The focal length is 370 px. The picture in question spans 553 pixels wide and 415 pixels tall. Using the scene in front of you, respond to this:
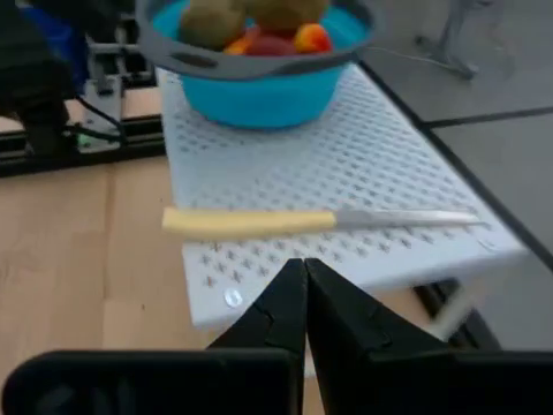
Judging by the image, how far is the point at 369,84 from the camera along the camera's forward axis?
15.14 inches

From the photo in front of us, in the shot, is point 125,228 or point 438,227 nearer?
point 438,227

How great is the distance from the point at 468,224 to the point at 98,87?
1.753ft

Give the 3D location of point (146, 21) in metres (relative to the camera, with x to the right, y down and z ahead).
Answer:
(-0.094, -0.135, 0.266)

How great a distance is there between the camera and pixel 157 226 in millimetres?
416

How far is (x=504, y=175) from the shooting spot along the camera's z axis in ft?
6.261

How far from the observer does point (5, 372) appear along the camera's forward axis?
0.297 metres

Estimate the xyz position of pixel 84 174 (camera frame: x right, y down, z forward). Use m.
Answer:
(-0.244, -0.042, 0.464)

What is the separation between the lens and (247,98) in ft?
0.882

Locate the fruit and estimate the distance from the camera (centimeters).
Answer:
(266, 42), 28.8 centimeters

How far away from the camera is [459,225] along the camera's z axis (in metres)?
0.258

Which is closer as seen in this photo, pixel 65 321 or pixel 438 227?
pixel 438 227

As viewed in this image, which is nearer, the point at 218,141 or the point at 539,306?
the point at 218,141

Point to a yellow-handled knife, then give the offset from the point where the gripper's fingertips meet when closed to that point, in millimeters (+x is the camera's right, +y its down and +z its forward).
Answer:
(275,219), offset (-8, -11, 132)

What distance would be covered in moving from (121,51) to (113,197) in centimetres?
158.9

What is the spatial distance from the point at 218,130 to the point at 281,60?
99 mm

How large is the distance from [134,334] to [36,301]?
4.11 inches

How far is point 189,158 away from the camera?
28.9 centimetres

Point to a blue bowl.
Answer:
(262, 83)

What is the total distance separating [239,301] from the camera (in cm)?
20.7
